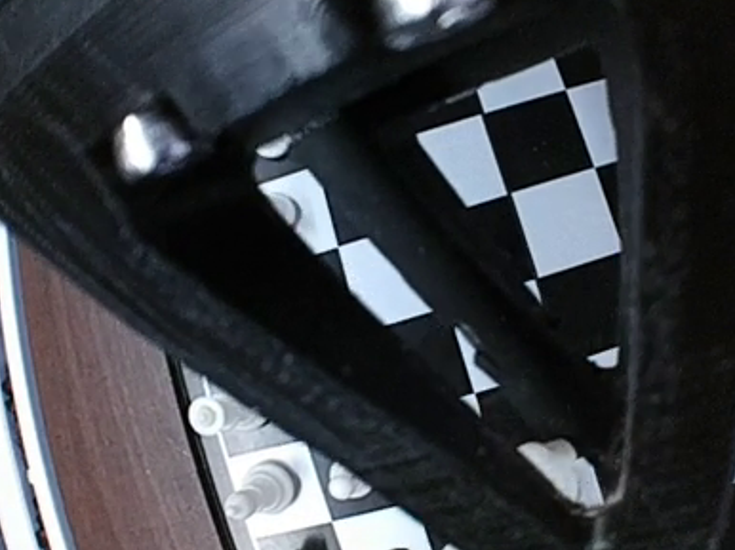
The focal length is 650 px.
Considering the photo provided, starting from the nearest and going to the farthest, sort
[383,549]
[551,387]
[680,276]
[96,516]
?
[680,276] → [551,387] → [383,549] → [96,516]

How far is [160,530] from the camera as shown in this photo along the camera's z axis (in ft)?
0.834

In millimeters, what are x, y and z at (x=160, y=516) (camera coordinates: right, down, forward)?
(-90, 102, 254)

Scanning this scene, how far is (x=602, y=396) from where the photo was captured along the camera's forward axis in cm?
8.9

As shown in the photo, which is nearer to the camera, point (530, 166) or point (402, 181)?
point (402, 181)

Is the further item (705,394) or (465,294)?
(465,294)

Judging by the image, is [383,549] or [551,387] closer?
[551,387]

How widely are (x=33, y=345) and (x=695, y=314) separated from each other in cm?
29.7

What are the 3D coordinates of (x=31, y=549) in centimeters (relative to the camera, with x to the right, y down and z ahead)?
(-16.5, 13.1, 26.6)

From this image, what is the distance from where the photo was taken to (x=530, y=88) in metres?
0.225

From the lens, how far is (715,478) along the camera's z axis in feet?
0.156

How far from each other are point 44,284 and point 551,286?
0.221 meters

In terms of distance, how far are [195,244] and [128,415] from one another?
23.7 centimetres

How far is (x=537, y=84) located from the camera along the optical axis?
0.225 meters

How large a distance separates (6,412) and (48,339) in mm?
46

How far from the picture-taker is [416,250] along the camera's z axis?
9.1 cm

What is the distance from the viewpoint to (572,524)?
6.0 centimetres

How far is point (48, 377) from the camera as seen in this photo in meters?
0.271

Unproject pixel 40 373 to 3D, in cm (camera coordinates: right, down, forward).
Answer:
(-15.1, 4.7, 27.2)

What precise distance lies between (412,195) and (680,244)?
57 millimetres

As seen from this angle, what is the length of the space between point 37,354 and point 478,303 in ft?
0.824

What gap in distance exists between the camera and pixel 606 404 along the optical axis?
89 millimetres

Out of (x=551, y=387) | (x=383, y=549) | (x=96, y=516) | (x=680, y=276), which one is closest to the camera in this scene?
(x=680, y=276)
